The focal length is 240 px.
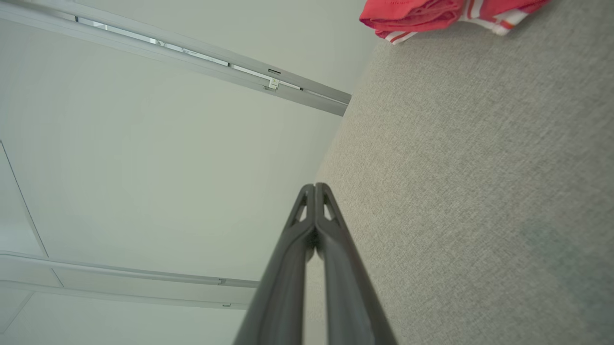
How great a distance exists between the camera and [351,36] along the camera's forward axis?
572 mm

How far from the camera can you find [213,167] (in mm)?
731

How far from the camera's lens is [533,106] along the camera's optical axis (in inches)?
4.95

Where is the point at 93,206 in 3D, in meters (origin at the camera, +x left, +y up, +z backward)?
(0.688, -0.110, -0.743)

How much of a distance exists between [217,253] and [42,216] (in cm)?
58.1

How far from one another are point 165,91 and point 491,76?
0.67m

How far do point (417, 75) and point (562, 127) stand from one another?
0.14 meters

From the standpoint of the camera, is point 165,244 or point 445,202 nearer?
point 445,202

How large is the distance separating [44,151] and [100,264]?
1.604ft

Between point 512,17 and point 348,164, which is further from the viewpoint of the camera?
point 348,164

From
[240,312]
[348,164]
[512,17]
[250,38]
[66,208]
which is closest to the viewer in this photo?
[512,17]

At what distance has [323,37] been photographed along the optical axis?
0.57 metres

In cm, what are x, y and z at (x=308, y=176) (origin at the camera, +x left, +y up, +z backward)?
(-0.9, -1.2, -80.2)

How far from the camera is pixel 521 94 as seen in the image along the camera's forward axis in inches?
5.23

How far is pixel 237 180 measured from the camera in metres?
0.77

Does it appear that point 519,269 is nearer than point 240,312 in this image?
Yes

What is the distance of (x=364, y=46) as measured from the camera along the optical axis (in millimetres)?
591

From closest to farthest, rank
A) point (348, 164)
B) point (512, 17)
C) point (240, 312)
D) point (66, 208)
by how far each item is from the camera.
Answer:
1. point (512, 17)
2. point (348, 164)
3. point (66, 208)
4. point (240, 312)

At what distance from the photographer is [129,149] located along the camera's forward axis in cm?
66.0

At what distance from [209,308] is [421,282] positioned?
109.5 centimetres

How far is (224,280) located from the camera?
1.04 metres

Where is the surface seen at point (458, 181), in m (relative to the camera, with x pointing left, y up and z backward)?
(-0.104, -0.006, -0.160)

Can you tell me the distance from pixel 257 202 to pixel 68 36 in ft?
2.10
